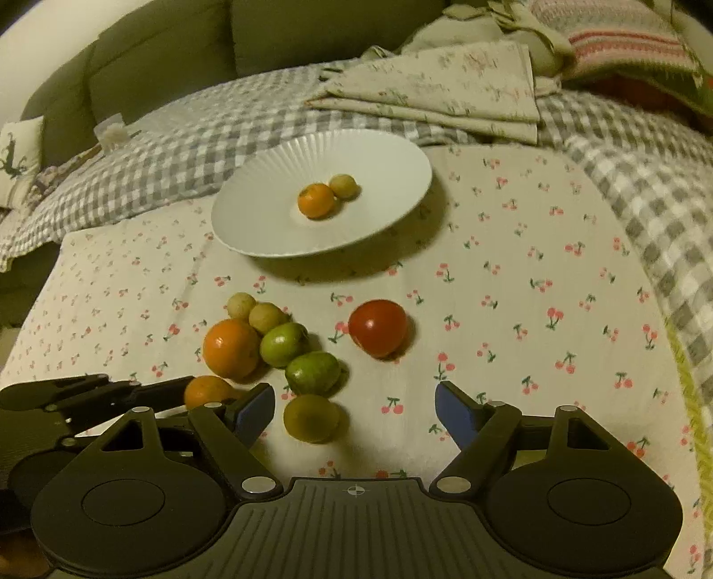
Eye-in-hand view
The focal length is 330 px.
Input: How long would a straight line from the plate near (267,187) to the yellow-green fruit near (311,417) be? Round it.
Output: about 10 inches
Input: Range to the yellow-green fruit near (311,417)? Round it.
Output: about 7 inches
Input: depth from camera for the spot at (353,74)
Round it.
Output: about 17 inches
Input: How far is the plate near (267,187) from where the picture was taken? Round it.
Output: about 13 inches
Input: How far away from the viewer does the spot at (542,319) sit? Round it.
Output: about 8 inches
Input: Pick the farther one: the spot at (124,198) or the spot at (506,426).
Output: the spot at (124,198)
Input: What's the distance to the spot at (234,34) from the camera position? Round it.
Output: about 25 inches
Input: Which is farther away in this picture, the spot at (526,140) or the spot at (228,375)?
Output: the spot at (526,140)
